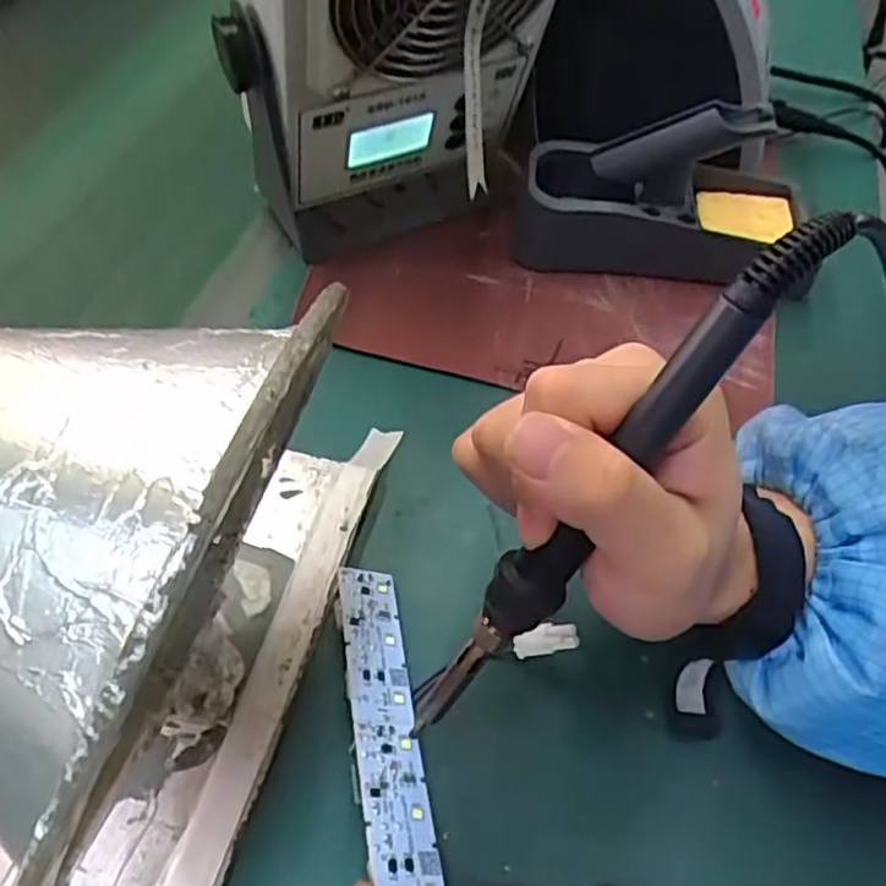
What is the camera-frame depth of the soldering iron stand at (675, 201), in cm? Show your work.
Edge pixels: (517, 196), (801, 216)
True size across the line of sight ≈ 16.0 cm
Size in the image = √((801 - 517)² + (216 - 196)²) = 285 px
Focal length ≈ 760 px
Depth = focal length × true size / size in the image = 760 × 16.0 / 285 = 42.7 cm
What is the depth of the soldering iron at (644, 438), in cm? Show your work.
Edge pixels: (839, 211), (413, 725)
True size across the line of sight ≈ 18.9 cm
Size in the image = √((839 - 413)² + (725 - 211)²) = 668 px
Depth = focal length × true size / size in the image = 760 × 18.9 / 668 = 21.5 cm
